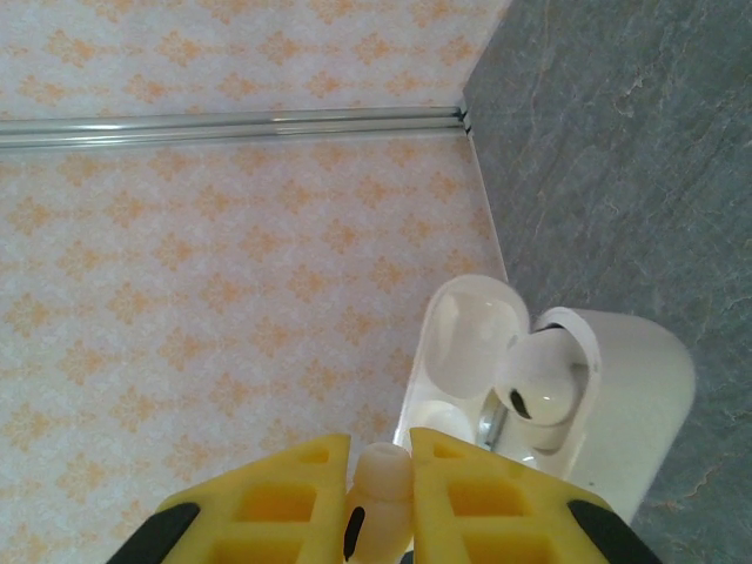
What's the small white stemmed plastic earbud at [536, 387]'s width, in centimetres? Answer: Approximately 1.5 centimetres
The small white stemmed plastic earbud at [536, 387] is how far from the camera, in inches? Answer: Approximately 3.2 inches
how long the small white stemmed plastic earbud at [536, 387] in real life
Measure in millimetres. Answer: Approximately 23 millimetres
